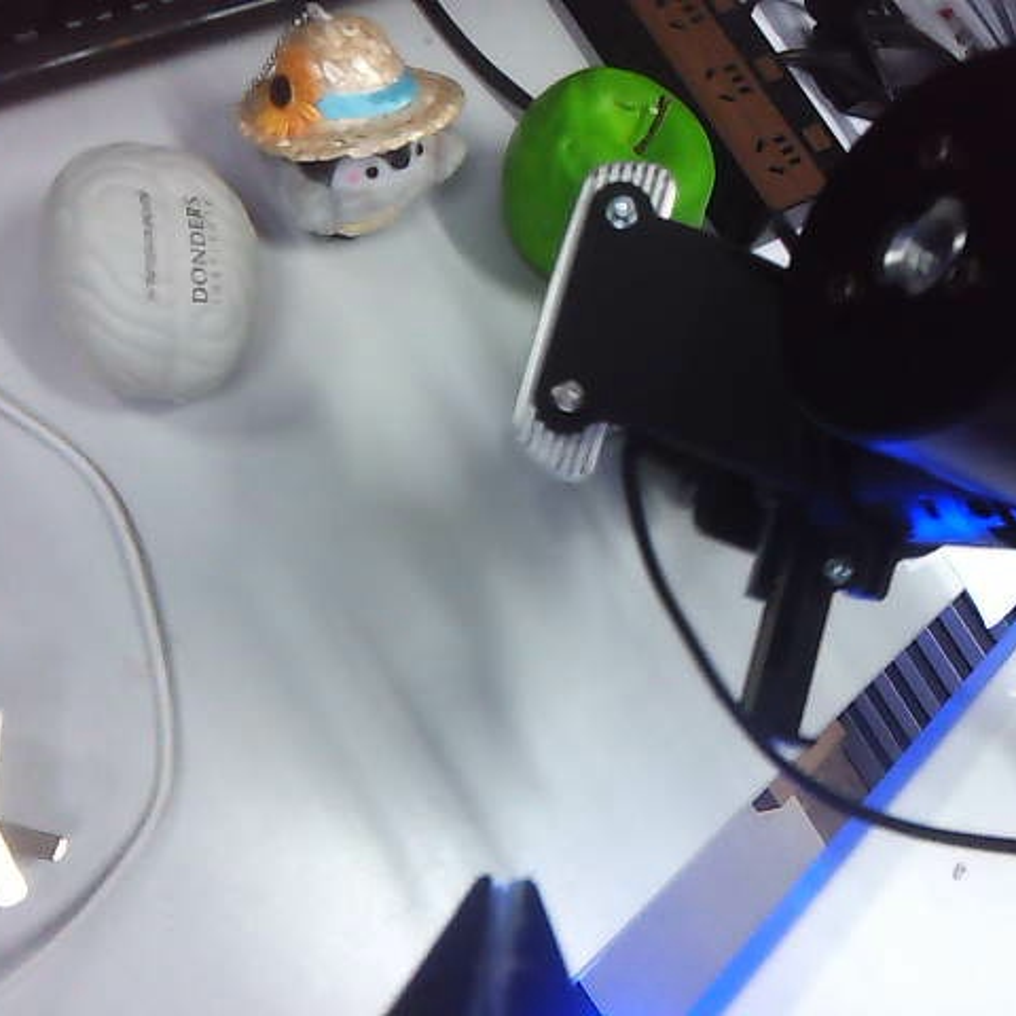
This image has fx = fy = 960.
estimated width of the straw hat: 2 inches
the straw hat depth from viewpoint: 12 inches
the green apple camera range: 14 inches
